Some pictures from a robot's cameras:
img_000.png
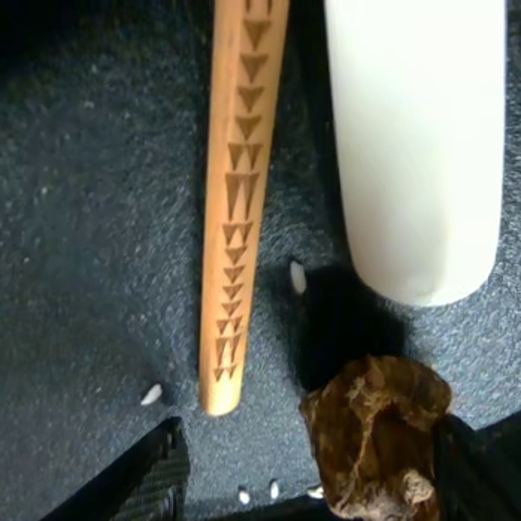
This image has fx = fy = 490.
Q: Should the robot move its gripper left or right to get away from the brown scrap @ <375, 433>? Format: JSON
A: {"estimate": "left"}
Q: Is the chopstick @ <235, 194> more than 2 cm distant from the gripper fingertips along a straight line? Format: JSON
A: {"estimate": true}
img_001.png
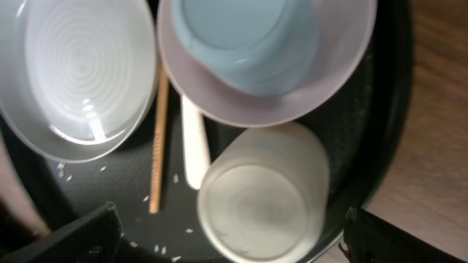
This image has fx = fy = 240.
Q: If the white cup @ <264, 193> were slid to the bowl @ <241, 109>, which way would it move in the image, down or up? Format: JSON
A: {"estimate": "up"}
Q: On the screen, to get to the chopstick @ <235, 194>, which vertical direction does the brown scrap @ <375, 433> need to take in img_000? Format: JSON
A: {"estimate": "up"}
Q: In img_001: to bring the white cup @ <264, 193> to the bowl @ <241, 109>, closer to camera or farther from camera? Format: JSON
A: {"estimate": "farther"}
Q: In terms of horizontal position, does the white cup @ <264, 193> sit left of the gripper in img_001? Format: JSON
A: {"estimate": false}
